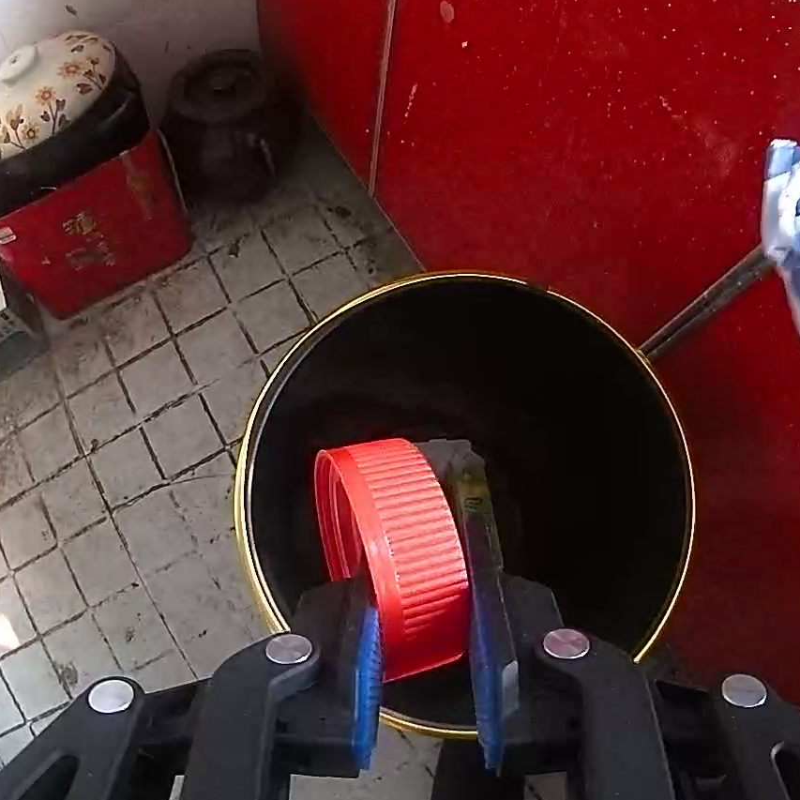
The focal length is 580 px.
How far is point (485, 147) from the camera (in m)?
0.471
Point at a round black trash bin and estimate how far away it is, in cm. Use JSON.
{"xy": [605, 369], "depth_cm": 33.3}
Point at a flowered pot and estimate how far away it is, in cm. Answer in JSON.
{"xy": [41, 104], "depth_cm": 51.1}
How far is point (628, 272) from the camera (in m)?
0.396
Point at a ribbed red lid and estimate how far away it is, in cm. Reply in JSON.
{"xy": [394, 551], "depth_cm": 9.5}
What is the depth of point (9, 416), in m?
0.729
